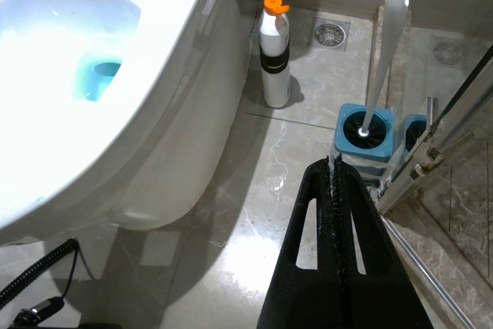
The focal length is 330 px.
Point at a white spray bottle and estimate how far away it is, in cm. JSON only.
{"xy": [276, 71], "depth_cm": 68.7}
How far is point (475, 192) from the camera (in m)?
0.733
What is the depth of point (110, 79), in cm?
57.4
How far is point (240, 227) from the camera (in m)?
0.712
